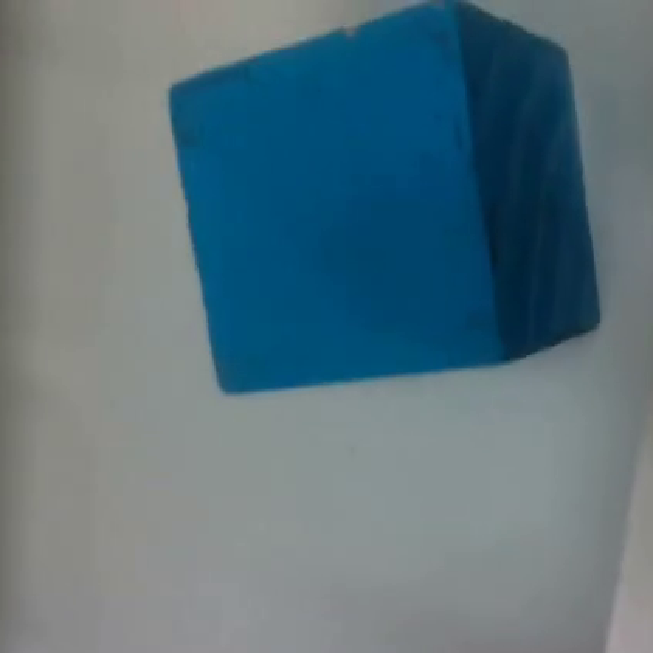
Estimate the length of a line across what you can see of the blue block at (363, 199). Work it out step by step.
True size ≈ 6.8 cm
Edges: (191, 228), (578, 164)
Size in the image = √((578 - 191)² + (228 - 164)²) = 392 px
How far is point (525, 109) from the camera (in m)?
0.150
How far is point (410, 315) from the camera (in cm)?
14.0
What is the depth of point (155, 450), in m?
0.248
